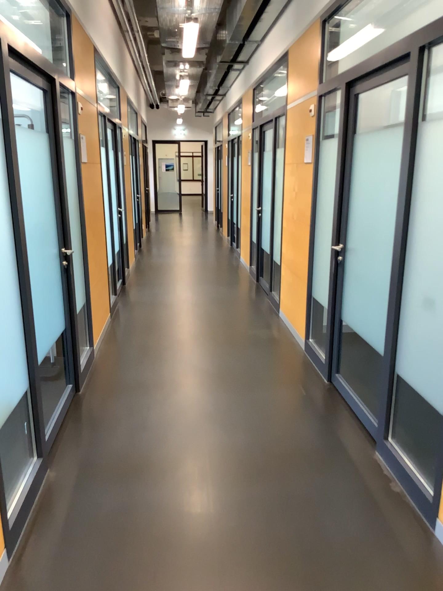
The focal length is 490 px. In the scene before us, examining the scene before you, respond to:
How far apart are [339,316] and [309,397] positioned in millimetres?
609

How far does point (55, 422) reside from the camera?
2.97 meters

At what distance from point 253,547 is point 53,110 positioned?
258cm

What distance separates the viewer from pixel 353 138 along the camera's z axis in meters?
3.23

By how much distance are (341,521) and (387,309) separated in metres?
1.03

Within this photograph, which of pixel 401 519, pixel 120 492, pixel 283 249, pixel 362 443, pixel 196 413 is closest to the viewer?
pixel 401 519

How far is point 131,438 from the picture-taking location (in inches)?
113

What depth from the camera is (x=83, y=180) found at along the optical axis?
387cm

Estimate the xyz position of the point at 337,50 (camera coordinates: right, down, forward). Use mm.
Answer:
(987, -2021, 4152)

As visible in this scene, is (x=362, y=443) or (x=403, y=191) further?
(x=362, y=443)

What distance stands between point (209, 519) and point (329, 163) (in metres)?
2.34

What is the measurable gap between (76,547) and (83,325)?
2.11m

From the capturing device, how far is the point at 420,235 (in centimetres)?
229

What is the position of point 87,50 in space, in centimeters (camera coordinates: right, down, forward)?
(-109, -195, 402)

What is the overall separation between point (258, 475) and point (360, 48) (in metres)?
3.36

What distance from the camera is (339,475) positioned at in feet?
8.27

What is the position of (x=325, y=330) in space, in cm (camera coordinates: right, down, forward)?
(76, 30, 354)

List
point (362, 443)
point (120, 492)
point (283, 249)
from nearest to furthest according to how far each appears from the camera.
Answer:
point (120, 492) → point (362, 443) → point (283, 249)

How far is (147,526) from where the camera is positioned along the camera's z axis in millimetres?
2164

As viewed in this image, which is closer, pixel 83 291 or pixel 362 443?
pixel 362 443

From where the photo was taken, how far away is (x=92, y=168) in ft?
13.2

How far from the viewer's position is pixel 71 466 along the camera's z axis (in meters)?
2.59

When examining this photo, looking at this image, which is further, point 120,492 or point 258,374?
point 258,374
